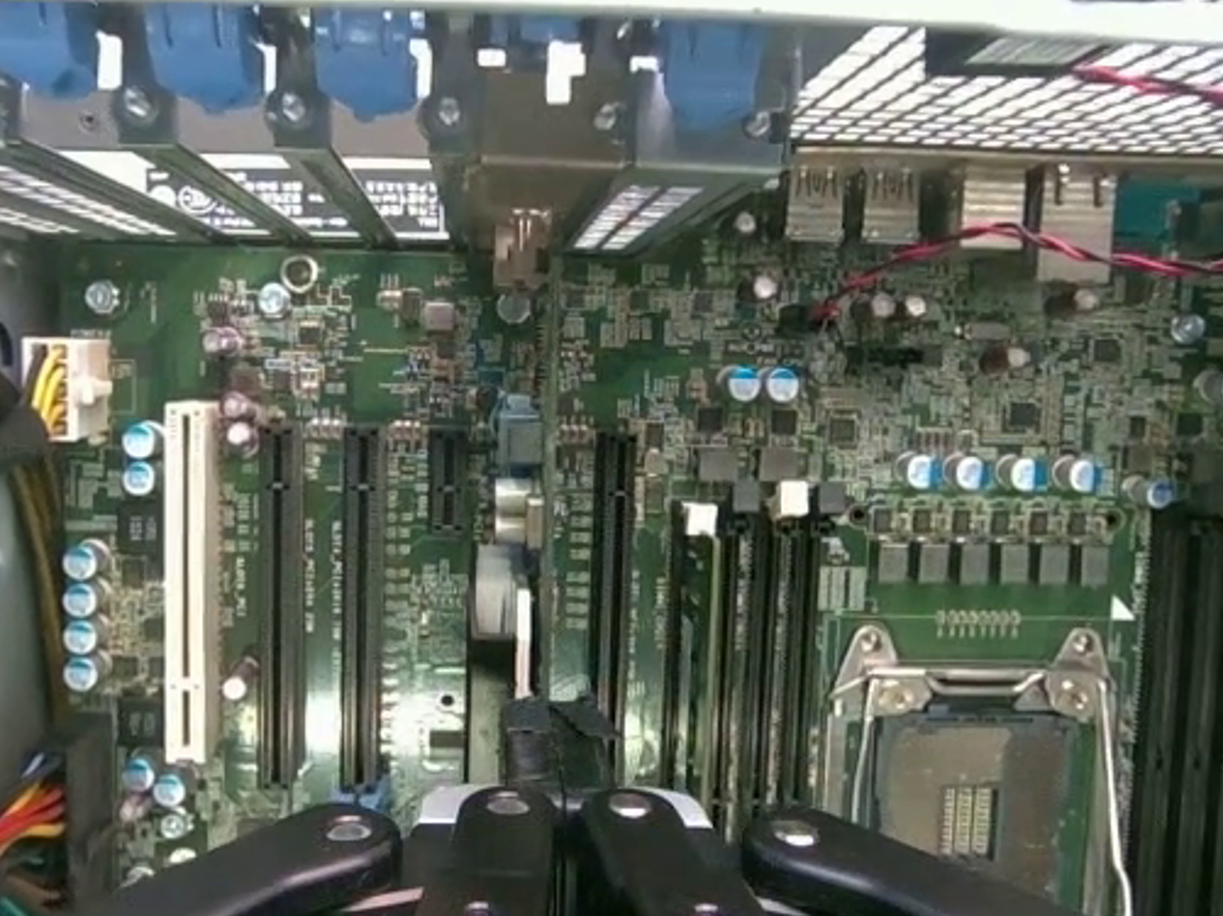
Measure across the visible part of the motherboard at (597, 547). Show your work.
True size ≈ 27.5 cm
Edges: (68, 524), (1150, 572)
Apparent size = sqrt((1150 - 68)^2 + (572 - 524)^2) = 1083 px
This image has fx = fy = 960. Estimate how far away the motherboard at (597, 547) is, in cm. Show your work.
Distance from the camera = focal length * true size / apparent size = 960 * 27.5 / 1083 = 24.4 cm
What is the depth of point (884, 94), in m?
0.162
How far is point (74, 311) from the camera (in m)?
0.233
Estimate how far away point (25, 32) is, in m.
0.111
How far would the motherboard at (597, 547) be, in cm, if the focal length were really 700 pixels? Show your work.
Distance from the camera = focal length * true size / apparent size = 700 * 27.5 / 1083 = 17.8 cm
